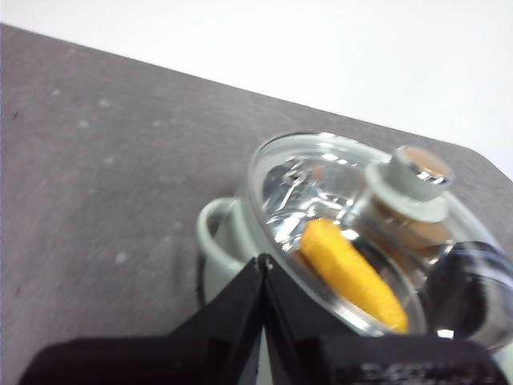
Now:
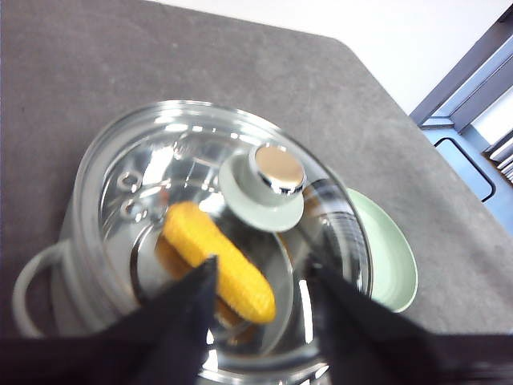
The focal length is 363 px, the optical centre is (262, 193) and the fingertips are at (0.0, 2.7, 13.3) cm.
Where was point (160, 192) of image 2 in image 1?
[302, 218]
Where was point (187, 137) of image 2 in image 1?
[333, 168]
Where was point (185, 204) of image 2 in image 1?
[323, 219]
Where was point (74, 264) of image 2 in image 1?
[242, 213]
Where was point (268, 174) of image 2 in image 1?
[417, 165]
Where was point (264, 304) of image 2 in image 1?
[396, 321]
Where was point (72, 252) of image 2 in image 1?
[242, 205]
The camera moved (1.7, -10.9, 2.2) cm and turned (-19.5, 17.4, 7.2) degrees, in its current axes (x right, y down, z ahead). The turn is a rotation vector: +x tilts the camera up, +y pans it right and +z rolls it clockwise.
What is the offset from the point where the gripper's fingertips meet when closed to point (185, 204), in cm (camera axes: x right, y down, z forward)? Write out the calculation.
Same point in image 1: (323, 219)
Lens distortion: small
Corrected for the turn = (323, 219) rotated by (19.5, -17.4, -7.2) degrees = (206, 91)
Parallax in y = 91 - 204 = -113 px
Pixels from centre = 91 - 193 = -102 px
Depth = (focal length * move down - pixels from centre * move ahead) / parallax = (363 * (-10.9) - (-102) * 2.2) / (-113) = (-3956.7 - (-224.4)) / (-113) = -3732.3 / (-113) = 33.0 cm
Right of the camera = (x - centre x) * depth / focal length = (185 - 262) * 33.0 / 363 = -7.0 cm
Down from the camera = (y - centre y) * depth / focal length = (204 - 193) * 33.0 / 363 = 1.0 cm
From the fingertips = (right, down, depth) - fingertips = (-7.0, 1.0, 33.0) - (0.0, 2.7, 13.3) = (-7.0, -1.7, 19.7) cm
Would closing now pinch that exact spot? no
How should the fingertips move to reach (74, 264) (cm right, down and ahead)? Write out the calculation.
Same point in image 1: (242, 213)
Lens distortion: small
Corrected for the turn = (242, 213) rotated by (19.5, -17.4, -7.2) degrees = (116, 93)
Parallax in y = 93 - 264 = -171 px
Pixels from centre = 93 - 193 = -100 px
Depth = (focal length * move down - pixels from centre * move ahead) / parallax = (363 * (-10.9) - (-100) * 2.2) / (-171) = (-3956.7 - (-220)) / (-171) = -3736.7 / (-171) = 21.9 cm
Right of the camera = (x - centre x) * depth / focal length = (74 - 262) * 21.9 / 363 = -11.3 cm
Down from the camera = (y - centre y) * depth / focal length = (264 - 193) * 21.9 / 363 = 4.3 cm
From the fingertips = (right, down, depth) - fingertips = (-11.3, 4.3, 21.9) - (0.0, 2.7, 13.3) = (-11.3, 1.6, 8.6) cm
Would closing now pinch that exact spot? no
